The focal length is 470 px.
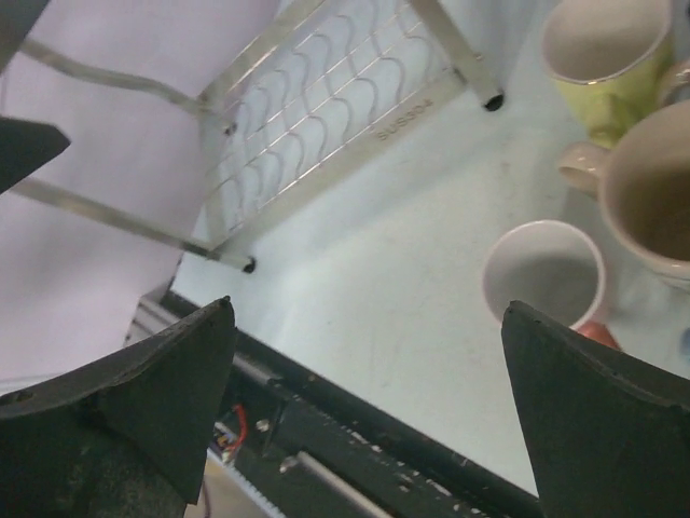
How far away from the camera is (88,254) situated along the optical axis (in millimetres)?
747

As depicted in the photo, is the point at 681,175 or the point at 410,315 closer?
the point at 681,175

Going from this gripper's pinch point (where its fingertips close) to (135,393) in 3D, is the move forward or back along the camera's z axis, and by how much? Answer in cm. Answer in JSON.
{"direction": "back", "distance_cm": 6.0}

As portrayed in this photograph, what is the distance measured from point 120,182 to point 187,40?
0.258 m

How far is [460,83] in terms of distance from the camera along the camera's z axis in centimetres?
43.6

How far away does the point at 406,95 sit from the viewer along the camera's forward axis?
484 millimetres

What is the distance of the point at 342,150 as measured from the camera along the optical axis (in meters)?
0.527

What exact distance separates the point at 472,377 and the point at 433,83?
28.3 centimetres

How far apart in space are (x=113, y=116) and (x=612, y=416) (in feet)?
2.622

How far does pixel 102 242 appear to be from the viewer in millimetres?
759

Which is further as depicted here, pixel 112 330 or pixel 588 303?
pixel 112 330

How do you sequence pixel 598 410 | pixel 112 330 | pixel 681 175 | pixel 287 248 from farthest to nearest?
pixel 112 330 > pixel 287 248 > pixel 681 175 > pixel 598 410

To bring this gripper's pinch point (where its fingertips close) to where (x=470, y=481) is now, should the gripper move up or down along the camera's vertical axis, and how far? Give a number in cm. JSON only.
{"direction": "down", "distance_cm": 17.7}

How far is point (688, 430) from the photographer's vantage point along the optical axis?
6.0 centimetres

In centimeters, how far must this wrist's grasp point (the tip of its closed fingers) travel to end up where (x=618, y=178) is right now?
19.5

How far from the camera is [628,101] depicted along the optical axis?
0.307 meters

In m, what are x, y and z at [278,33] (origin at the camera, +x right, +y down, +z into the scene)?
(-0.093, -0.317, 0.660)

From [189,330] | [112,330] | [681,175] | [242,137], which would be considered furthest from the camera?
[112,330]

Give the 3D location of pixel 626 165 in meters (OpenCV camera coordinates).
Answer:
(0.164, -0.054, 0.259)

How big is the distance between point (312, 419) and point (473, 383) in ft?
0.640

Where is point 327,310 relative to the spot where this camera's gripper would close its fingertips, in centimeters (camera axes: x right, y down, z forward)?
(-2.7, 4.3, 39.8)

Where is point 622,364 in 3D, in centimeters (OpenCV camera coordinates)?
(5.7, 2.1, 9.1)

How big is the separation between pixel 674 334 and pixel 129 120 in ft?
2.503

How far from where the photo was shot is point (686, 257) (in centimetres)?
32.9

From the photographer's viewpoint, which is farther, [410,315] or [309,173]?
[309,173]

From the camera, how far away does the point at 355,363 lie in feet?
1.644

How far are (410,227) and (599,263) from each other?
0.245 m
